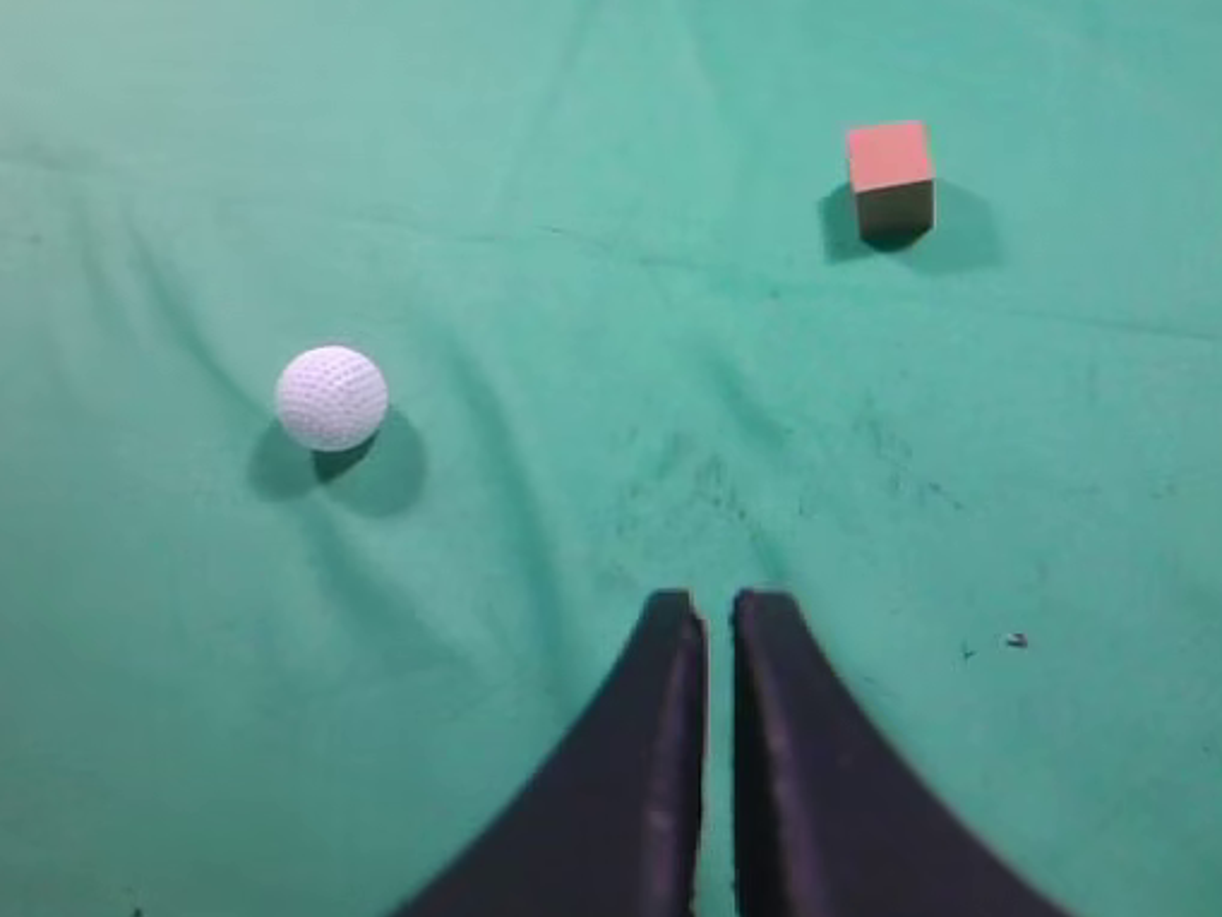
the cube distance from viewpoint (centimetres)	46.5
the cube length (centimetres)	4.4
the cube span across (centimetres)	3.1
